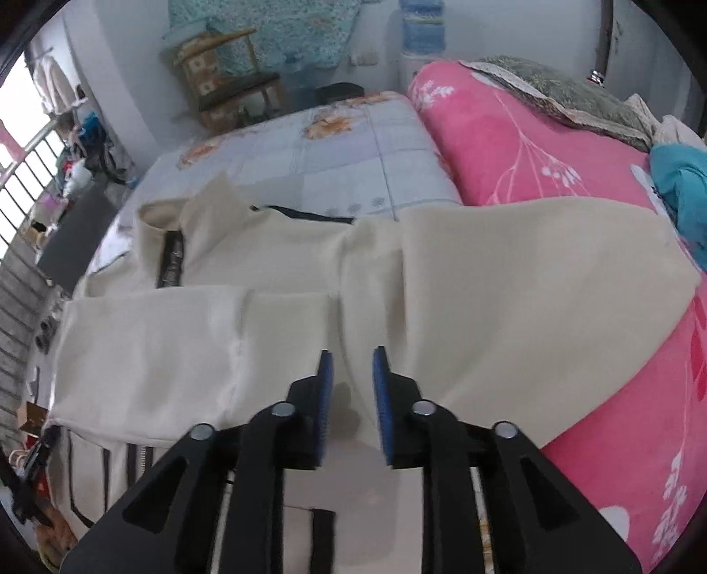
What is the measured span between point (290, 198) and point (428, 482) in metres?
0.30

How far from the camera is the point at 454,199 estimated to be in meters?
0.25

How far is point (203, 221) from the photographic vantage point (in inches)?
9.52

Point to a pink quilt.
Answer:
(530, 146)

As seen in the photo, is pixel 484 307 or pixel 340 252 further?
pixel 340 252

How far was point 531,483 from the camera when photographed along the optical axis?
0.05m

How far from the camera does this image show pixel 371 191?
270 millimetres

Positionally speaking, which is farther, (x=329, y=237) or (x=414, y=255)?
(x=329, y=237)

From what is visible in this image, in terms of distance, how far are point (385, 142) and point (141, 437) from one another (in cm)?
42.4

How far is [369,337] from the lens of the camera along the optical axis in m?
0.17

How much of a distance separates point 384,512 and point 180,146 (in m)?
1.95

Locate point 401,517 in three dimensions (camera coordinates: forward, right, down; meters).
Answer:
(0.106, 0.027, 0.120)

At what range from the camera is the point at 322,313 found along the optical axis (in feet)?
0.62

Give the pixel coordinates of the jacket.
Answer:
(508, 287)

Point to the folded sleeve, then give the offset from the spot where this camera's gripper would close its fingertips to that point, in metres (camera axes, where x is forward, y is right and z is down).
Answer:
(155,345), offset (0.072, -0.181, 0.013)

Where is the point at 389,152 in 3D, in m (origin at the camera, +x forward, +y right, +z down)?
(0.302, 0.049, -0.171)

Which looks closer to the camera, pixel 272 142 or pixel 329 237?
pixel 329 237

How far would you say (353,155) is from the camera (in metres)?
0.32

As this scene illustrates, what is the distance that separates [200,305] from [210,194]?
0.11m

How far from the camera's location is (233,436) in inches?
2.71
